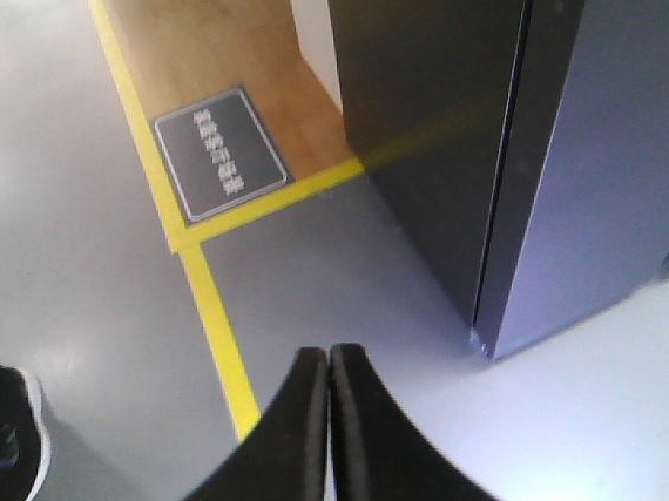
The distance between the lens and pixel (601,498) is one hundred centimetres.
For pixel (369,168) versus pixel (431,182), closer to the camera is pixel (431,182).
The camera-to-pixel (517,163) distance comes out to seventy centimetres.
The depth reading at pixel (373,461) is seven centimetres.
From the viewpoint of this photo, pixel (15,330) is one hundred thirty-four centimetres away.
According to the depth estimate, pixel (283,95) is one hundred sixty-one centimetres from the camera.
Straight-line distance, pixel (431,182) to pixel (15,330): one hundred two centimetres.
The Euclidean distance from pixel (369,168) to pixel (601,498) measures eighty-one centimetres.
